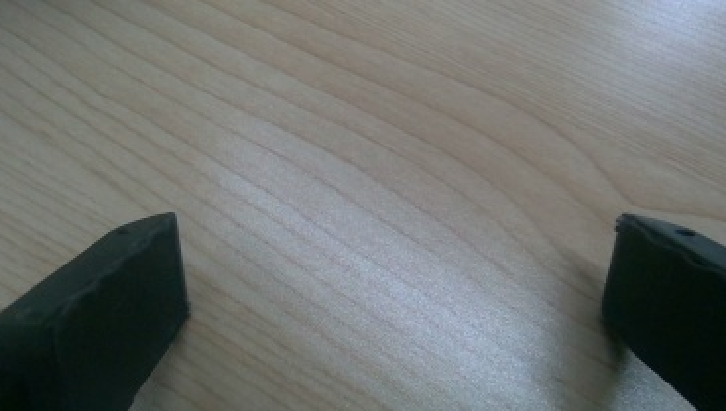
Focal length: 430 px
| 3D dist the point at <638, 183> to the point at <156, 376> | 4.9 inches |
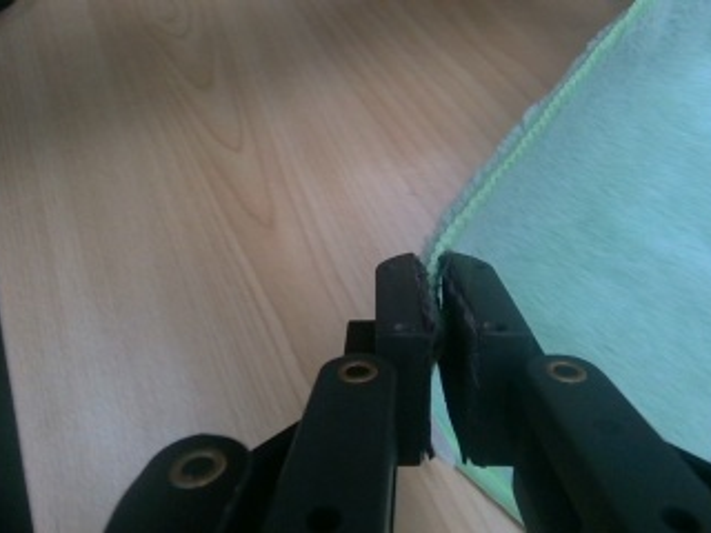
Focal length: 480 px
| 3D dist the point at <292, 407> to the point at <465, 391> | 3.5 inches |
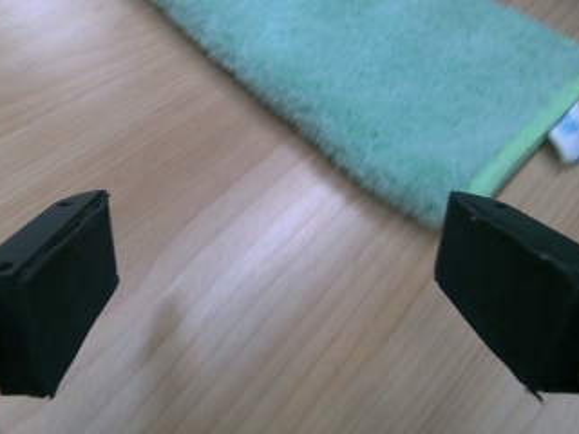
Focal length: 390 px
| 3D dist the point at <169, 161> to the point at <310, 330> | 3.3 inches |
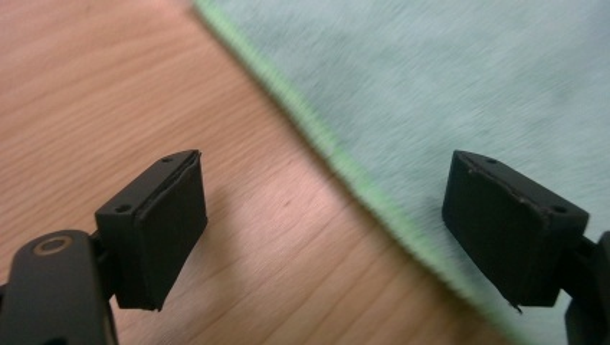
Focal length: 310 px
| 3D dist the point at <324, 199> to the point at <384, 321> | 1.7 inches |
